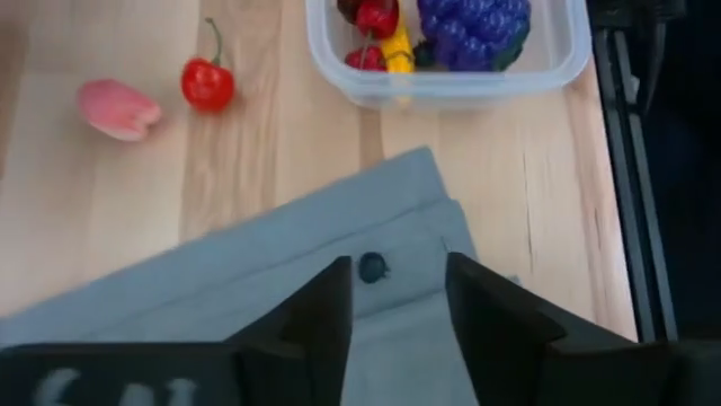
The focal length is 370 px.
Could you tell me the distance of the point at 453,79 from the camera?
0.495 ft

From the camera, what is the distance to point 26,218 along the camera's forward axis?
175mm

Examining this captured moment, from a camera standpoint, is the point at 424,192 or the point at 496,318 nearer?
the point at 496,318

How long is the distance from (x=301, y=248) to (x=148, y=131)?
0.099m

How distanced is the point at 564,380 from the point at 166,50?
0.753ft

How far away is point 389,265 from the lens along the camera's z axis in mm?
181

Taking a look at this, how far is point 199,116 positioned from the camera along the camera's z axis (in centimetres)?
19.2

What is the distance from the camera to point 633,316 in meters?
0.189

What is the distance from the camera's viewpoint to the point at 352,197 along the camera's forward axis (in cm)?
18.9

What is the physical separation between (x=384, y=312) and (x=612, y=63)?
203 mm

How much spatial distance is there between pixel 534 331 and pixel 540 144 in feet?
0.556

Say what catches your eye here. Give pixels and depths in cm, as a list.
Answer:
- red cherry [207,84]: 17.8 cm
- small dark berry [374,267]: 17.9 cm

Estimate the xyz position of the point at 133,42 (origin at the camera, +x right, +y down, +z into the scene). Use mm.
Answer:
(-126, -90, 198)

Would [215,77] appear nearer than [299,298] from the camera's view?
No

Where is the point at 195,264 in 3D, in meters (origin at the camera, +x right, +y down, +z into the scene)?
(-0.082, 0.028, 0.176)

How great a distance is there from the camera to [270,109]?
0.196 metres

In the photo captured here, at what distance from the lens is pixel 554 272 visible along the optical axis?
191mm
